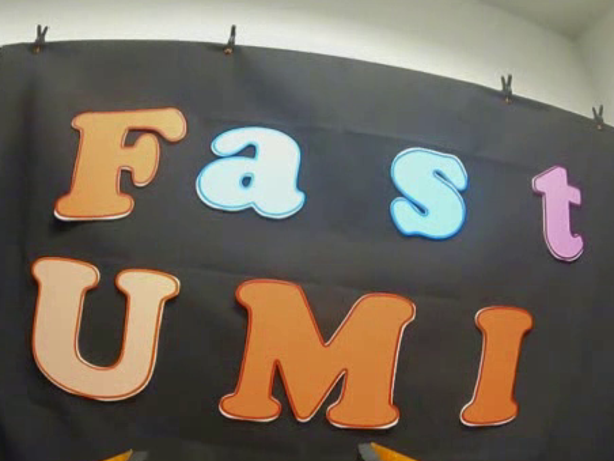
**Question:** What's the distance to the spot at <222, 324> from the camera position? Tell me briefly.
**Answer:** Estimated at 77 centimeters.

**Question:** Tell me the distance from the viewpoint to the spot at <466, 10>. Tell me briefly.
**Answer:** Roughly 279 centimeters from the viewpoint.

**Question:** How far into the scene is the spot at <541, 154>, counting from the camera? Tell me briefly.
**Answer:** 109 centimeters or so.

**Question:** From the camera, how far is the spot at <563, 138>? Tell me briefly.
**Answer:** 114 centimeters.

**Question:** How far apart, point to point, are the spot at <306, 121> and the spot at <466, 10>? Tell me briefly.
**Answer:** Around 271 centimeters.

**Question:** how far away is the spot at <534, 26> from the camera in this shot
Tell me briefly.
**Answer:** Close to 286 centimeters.

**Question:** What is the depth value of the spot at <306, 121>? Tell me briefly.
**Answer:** The depth is 102 centimeters.

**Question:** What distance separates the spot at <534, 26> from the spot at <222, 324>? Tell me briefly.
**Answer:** They're about 363 centimeters apart.

